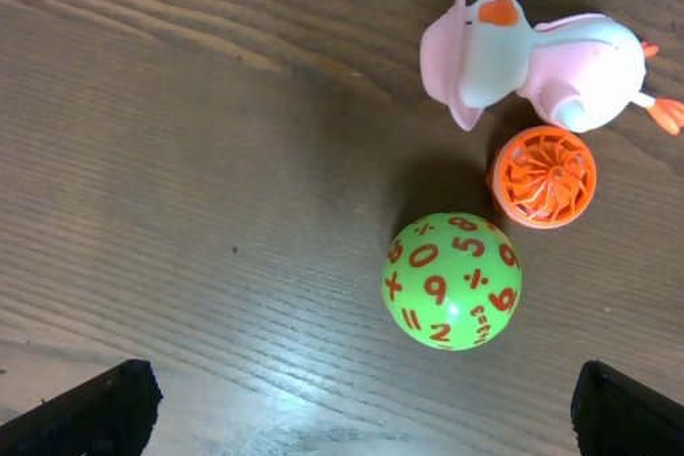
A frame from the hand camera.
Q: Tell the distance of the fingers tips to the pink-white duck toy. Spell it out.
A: Seven inches
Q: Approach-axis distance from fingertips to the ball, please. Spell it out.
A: Three inches
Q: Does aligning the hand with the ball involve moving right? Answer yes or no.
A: Yes
